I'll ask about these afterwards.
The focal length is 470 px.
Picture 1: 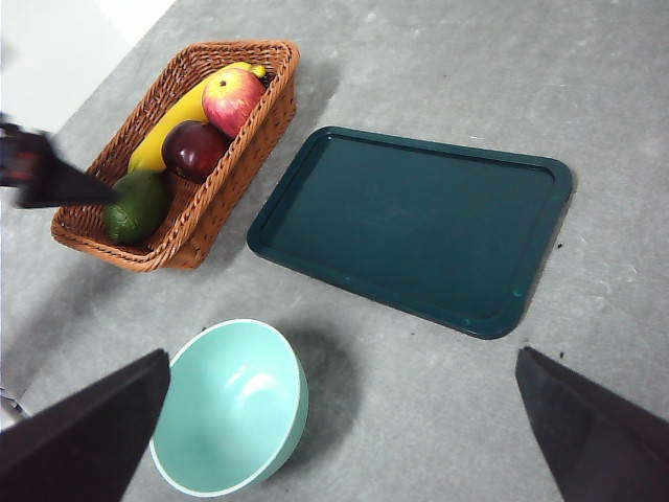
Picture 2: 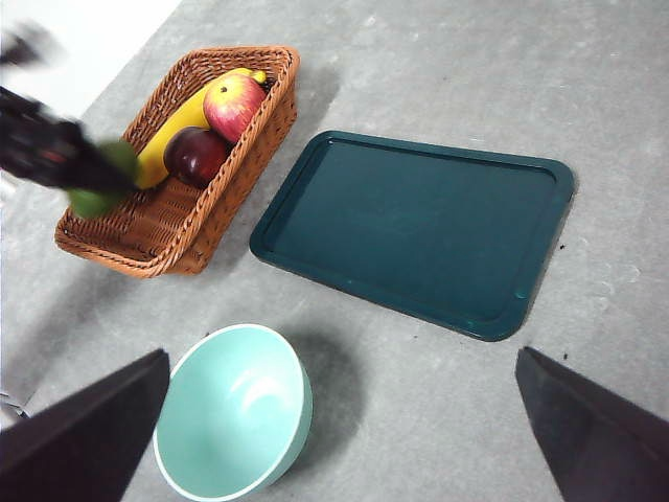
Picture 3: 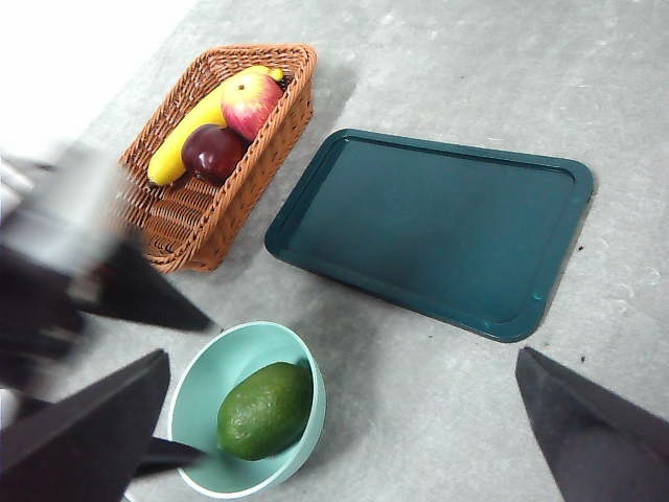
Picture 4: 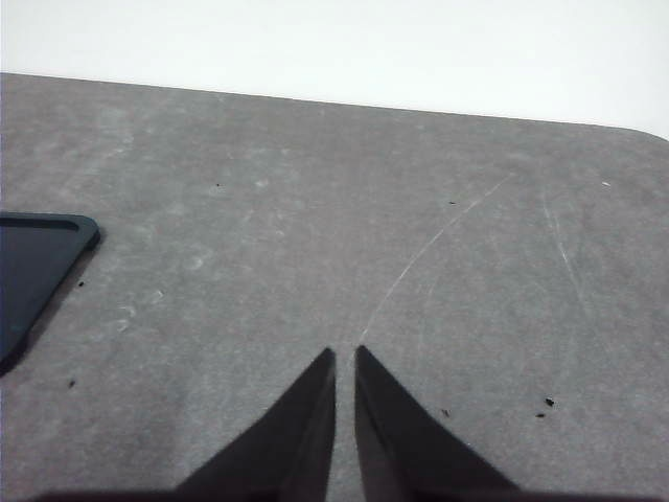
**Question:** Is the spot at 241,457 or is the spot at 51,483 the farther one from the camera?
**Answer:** the spot at 51,483

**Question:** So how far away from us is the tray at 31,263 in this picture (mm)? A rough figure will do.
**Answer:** about 318 mm

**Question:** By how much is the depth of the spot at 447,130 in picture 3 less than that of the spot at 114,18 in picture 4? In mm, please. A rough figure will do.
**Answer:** 163 mm

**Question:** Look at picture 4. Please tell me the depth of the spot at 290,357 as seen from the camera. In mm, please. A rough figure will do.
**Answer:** about 278 mm

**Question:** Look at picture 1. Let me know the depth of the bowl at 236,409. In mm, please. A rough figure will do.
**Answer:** about 380 mm

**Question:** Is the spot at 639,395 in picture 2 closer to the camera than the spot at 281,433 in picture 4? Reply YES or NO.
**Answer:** NO

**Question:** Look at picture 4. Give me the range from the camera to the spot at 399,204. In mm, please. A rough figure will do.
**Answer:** about 450 mm

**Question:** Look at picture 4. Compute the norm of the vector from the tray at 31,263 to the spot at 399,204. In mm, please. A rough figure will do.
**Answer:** about 298 mm

